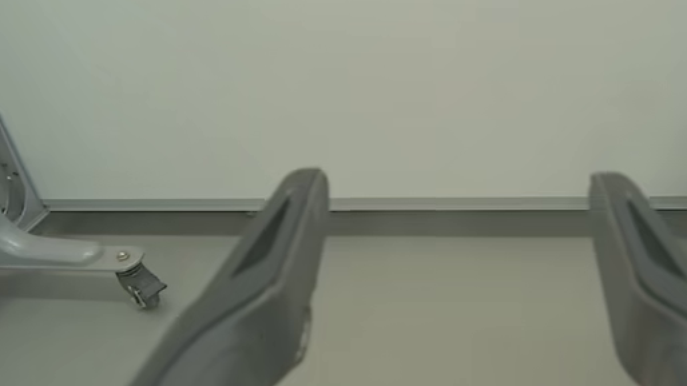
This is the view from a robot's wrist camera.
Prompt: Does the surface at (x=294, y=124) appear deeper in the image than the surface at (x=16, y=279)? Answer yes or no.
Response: No.

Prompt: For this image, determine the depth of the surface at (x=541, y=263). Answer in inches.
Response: ~32.6 in.

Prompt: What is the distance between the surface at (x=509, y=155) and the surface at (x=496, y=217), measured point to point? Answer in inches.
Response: ~5.9 in.

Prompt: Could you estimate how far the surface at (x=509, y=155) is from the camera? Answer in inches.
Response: ~31.4 in.

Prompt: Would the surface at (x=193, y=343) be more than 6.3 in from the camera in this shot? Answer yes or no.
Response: No.

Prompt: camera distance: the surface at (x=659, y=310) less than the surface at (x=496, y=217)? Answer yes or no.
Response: Yes.

